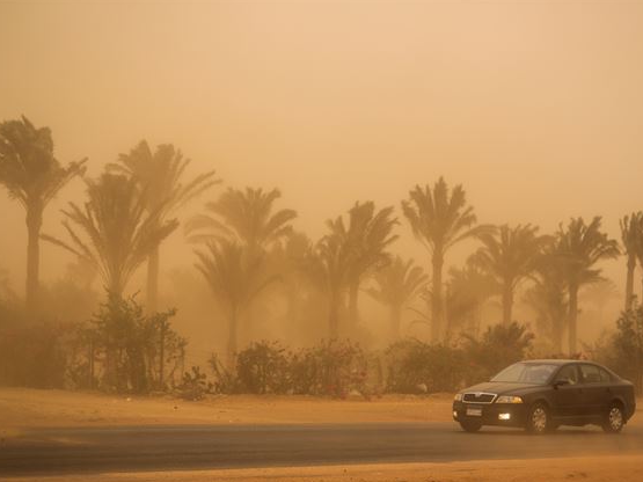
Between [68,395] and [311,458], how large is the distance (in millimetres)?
13849

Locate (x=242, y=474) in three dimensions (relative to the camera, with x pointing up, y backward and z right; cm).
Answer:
(-319, -1443, -108)

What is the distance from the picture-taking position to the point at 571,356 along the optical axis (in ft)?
124

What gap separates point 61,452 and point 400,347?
20.9 meters

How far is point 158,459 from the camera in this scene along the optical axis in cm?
1603

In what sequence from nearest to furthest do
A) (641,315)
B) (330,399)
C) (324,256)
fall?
(330,399) → (641,315) → (324,256)

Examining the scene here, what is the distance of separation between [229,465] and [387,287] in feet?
167

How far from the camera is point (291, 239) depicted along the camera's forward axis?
61.5 m

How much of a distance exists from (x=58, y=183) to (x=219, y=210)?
10.3 meters

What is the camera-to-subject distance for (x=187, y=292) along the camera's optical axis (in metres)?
73.9

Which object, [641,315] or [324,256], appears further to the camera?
[324,256]

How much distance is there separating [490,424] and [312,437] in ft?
13.4

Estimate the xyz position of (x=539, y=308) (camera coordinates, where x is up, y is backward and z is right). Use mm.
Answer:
(-4333, -67191, 13922)

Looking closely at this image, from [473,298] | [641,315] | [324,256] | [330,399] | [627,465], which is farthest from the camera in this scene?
[473,298]

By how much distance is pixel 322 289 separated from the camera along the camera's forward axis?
50036 mm

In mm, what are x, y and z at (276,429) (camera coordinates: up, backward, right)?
(-3993, -22392, -958)

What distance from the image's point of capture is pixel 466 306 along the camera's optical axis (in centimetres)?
5153

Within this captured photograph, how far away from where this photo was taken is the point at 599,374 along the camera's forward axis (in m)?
23.9

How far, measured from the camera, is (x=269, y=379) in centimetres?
3237

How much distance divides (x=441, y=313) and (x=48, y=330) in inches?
1078

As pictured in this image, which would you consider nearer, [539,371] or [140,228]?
[539,371]

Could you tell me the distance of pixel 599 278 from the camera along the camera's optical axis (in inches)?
2220

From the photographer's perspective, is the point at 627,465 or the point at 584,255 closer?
the point at 627,465
